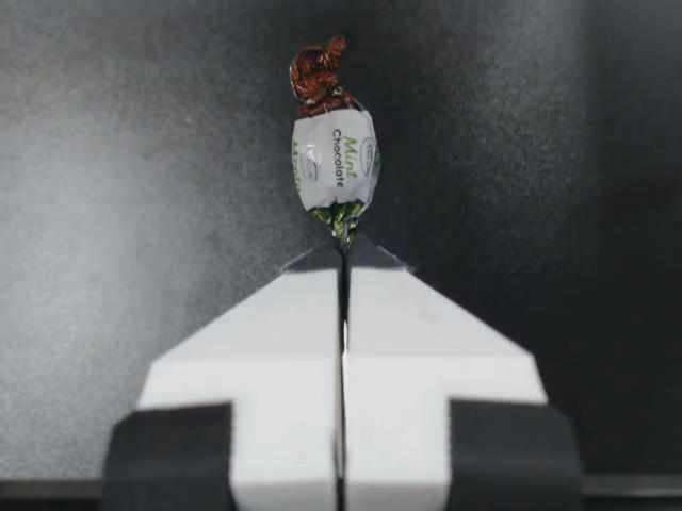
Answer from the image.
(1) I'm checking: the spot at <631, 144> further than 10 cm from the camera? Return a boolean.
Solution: true
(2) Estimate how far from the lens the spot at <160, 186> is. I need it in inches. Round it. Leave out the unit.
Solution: 13
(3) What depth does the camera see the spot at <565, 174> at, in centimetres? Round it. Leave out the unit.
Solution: 33
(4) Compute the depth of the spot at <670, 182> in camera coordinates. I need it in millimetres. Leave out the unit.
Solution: 328
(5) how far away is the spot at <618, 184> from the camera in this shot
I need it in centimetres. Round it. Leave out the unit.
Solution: 33
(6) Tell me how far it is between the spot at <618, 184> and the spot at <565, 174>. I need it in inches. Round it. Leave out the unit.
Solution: 1
